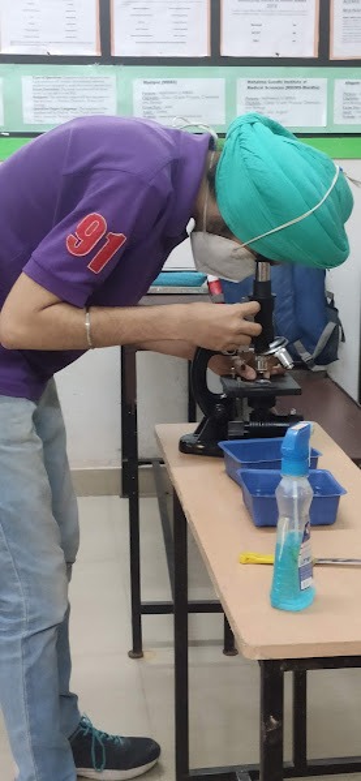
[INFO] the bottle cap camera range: 1.9 metres.
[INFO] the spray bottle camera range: 1.9 metres.
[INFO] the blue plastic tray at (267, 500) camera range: 2.2 metres.
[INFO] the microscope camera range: 2.5 metres.
